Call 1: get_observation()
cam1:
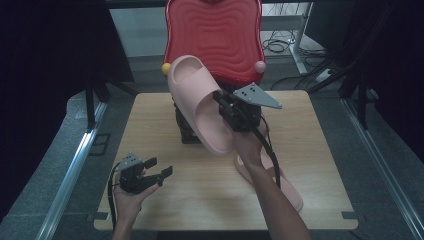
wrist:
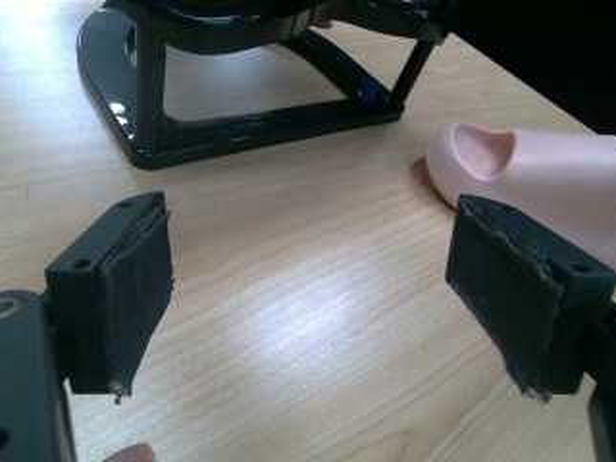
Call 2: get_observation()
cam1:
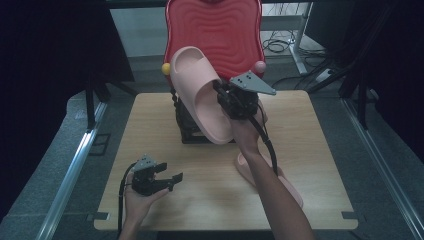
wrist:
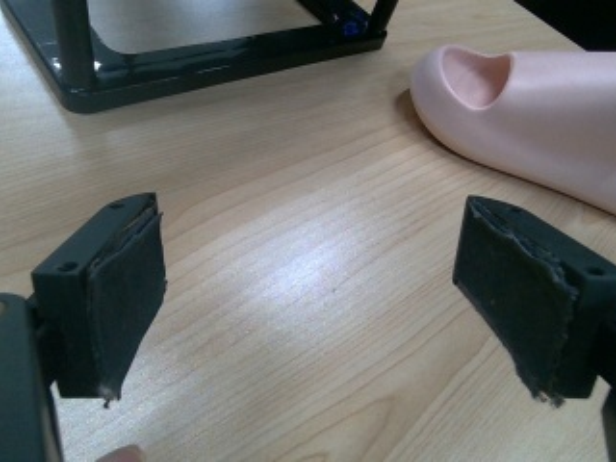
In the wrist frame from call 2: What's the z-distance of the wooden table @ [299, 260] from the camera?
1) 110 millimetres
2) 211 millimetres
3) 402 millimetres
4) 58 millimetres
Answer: 2
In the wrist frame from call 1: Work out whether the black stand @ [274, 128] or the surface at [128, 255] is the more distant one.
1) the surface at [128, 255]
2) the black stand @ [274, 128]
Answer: 2
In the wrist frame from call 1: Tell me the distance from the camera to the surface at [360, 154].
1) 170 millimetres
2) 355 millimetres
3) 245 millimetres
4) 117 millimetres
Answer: 2
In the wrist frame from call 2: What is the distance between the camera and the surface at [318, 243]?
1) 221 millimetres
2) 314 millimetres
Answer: 1
